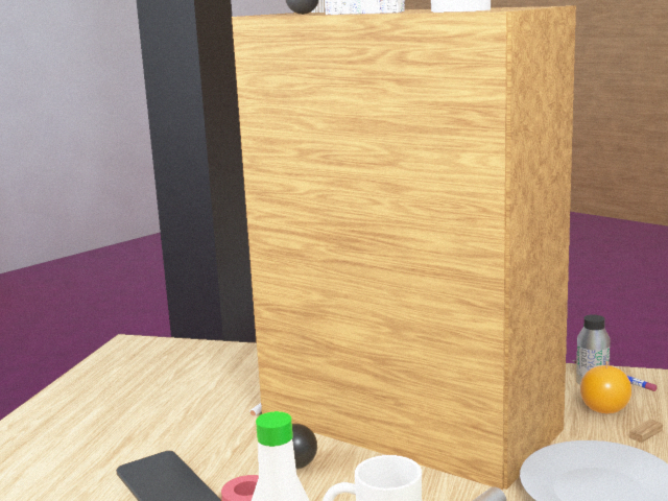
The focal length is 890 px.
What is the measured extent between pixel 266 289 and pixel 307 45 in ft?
1.087

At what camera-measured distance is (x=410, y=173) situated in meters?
1.015

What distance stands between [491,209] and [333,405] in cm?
37.0

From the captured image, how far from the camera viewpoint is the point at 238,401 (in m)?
1.319

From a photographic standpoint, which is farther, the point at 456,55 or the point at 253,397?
the point at 253,397

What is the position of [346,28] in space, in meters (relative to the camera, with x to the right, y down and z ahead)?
(0.014, -0.253, 1.018)

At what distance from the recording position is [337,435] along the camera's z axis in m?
1.187

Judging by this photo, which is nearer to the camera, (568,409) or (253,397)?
(568,409)

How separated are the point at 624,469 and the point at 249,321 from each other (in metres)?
1.984

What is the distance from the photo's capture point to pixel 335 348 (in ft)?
3.774

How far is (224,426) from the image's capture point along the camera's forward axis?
124.5cm

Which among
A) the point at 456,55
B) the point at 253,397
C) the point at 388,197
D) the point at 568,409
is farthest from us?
the point at 253,397

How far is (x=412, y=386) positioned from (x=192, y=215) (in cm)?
166.4

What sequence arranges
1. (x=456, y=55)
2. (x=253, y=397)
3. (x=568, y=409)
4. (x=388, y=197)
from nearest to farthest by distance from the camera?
(x=456, y=55), (x=388, y=197), (x=568, y=409), (x=253, y=397)

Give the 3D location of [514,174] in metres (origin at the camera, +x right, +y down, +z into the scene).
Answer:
(0.193, -0.081, 0.954)

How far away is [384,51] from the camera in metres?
0.995

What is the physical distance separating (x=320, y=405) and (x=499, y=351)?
29.2 cm

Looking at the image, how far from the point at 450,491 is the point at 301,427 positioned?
0.199 m

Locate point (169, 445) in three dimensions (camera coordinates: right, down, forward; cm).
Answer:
(-21.9, 26.0, 120.1)

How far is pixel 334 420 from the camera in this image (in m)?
1.184

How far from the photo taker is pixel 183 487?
1.079m

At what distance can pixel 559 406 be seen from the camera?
116.0cm
